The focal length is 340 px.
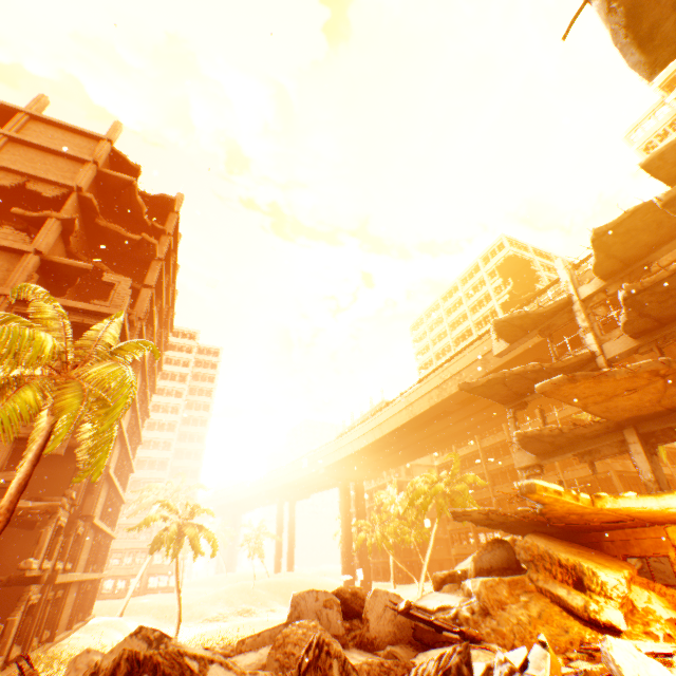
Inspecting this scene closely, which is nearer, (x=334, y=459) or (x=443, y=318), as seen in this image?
(x=334, y=459)

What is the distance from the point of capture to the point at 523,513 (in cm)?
1172

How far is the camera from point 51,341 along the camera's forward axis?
9.50 meters

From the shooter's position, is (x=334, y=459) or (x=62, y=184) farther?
(x=334, y=459)

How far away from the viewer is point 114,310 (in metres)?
19.1

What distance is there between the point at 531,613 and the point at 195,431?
203ft

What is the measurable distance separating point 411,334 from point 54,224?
5749 cm

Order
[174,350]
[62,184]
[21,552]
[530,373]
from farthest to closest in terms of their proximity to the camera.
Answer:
1. [174,350]
2. [62,184]
3. [21,552]
4. [530,373]

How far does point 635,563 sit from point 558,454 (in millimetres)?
4023

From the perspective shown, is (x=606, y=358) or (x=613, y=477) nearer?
(x=606, y=358)

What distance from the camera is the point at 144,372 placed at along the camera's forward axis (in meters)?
31.0

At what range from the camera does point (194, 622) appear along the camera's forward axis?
3866 cm

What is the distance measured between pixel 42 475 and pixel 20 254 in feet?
46.3

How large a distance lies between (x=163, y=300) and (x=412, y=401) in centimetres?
2764

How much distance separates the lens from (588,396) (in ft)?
34.8

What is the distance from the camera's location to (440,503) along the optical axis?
31.7m

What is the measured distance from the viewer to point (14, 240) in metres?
19.3

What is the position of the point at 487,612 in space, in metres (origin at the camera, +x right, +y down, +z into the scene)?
(4.13, 7.57, 9.34)

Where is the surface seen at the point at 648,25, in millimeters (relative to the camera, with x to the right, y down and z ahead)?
(2750, -2769, 2998)

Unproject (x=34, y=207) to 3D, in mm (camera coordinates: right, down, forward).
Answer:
(-21127, -9076, 23516)

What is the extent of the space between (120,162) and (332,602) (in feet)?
108

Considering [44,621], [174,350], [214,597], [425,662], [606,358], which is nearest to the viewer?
[425,662]

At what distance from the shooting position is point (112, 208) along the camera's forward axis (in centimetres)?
2680
